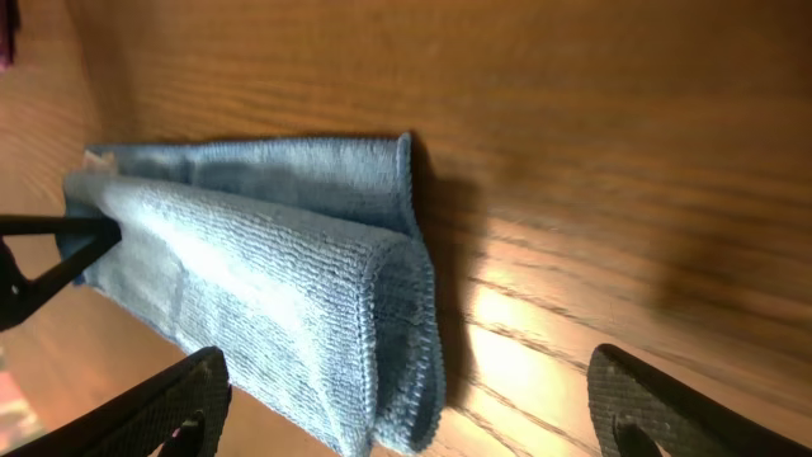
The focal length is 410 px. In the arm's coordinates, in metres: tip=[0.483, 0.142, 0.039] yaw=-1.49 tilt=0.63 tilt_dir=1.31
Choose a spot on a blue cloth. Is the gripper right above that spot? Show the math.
Blue cloth: at (269, 265)
Spot straight below the gripper: (485, 308)
Offset right in the image ≈ -0.063 m
Offset up in the image ≈ 0.011 m
Image right, in the arm's axes = (cos(yaw), sin(yaw)) = (cos(-1.49), sin(-1.49)) = (0.081, -0.997)
Image up, in the arm's axes = (-sin(yaw), cos(yaw)) = (0.997, 0.081)
Move = offset right × image right + offset up × image up = -0.063 × (0.081, -0.997) + 0.011 × (0.997, 0.081) = (0.006, 0.064) m
Goal = tip + move = (0.483, 0.142) + (0.006, 0.064) = (0.489, 0.206) m
Distance to move = √(0.006² + 0.064²) = 0.064 m
Lined up (within 0.02 m)? 0.064 ≥ 0.02, so no
